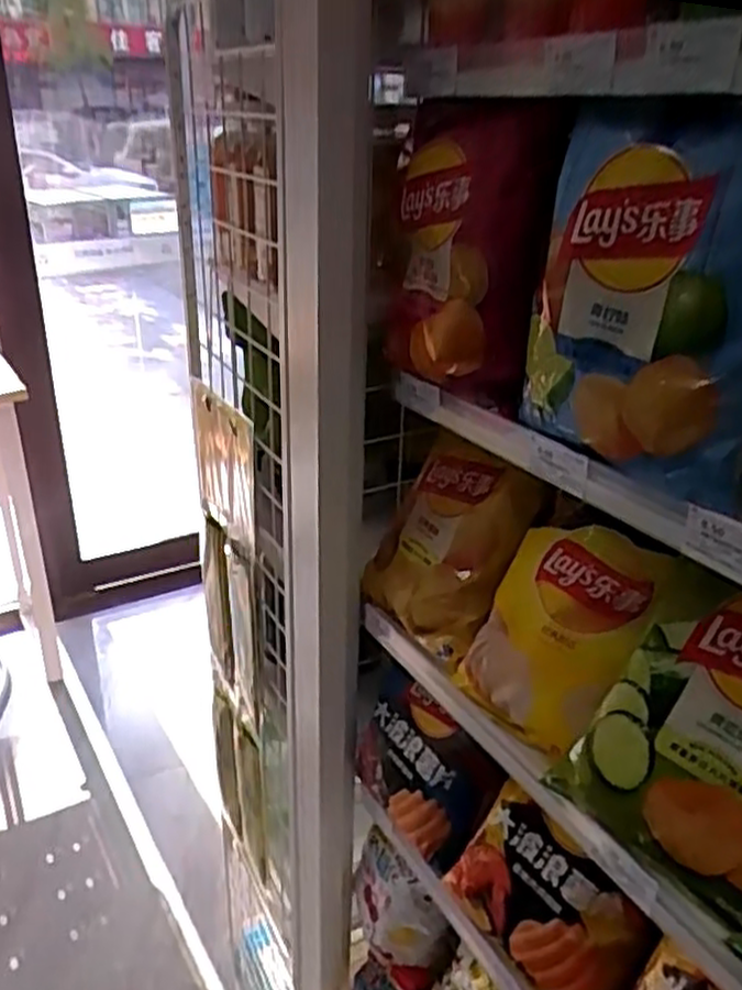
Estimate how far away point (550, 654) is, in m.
0.556
